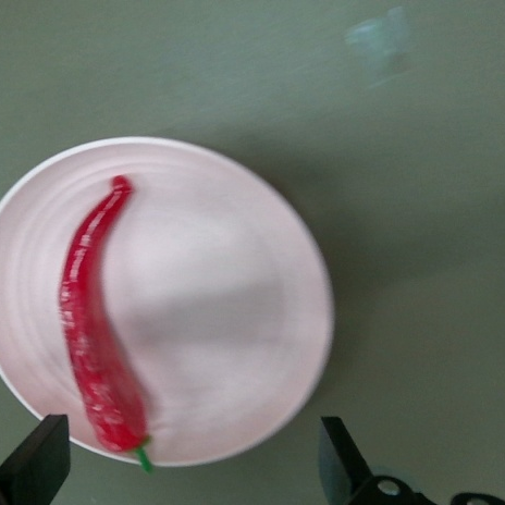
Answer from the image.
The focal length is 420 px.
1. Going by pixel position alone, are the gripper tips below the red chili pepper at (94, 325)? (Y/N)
Y.
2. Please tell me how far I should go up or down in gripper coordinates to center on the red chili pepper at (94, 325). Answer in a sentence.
Move 2.1 cm up.
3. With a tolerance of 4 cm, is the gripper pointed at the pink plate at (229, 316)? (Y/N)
Y
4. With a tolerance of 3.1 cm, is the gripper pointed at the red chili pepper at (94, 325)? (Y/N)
N
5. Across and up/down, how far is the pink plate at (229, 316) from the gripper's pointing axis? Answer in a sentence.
Move the gripper 1.4 cm right and 2.5 cm up.
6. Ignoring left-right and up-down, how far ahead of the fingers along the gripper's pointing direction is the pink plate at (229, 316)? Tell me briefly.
Roughly 8.7 cm ahead of the tips.
